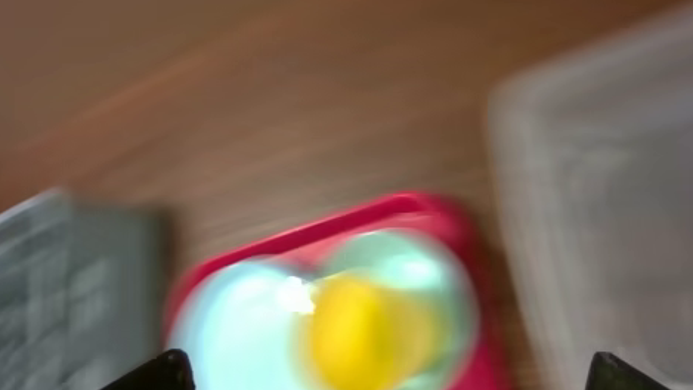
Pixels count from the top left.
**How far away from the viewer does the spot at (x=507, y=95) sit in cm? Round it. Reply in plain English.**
I'd say 34 cm.

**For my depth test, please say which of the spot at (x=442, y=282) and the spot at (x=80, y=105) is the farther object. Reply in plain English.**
The spot at (x=80, y=105), it's more distant.

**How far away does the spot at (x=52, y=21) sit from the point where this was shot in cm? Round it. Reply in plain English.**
That's 52 cm.

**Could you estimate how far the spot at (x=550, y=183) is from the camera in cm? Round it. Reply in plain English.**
I'd estimate 31 cm.

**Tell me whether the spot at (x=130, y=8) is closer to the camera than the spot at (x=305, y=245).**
no

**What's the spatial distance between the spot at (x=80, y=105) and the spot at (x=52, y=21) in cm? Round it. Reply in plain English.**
Somewhere around 18 cm.

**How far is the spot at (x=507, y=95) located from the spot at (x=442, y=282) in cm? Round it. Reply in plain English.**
That's roughly 15 cm.

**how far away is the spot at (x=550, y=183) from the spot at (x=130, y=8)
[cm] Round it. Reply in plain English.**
I'd say 45 cm.

